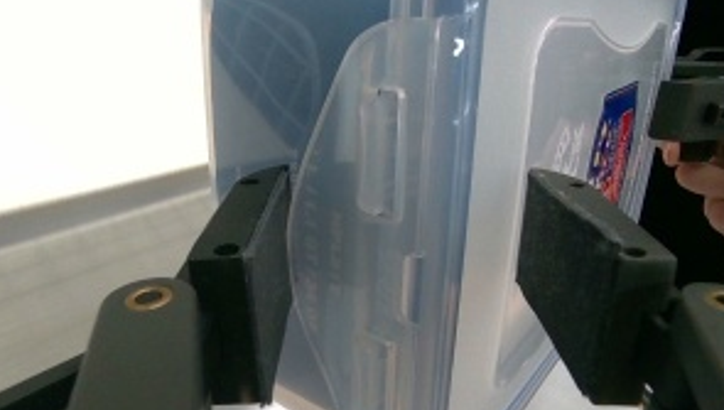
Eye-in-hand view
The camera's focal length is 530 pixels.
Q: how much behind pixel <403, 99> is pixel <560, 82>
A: 56 millimetres
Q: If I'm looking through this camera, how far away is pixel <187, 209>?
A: 443 millimetres
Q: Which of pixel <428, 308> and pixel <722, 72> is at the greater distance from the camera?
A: pixel <722, 72>
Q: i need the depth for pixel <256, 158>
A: 142 millimetres
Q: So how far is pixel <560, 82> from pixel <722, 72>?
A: 158 millimetres
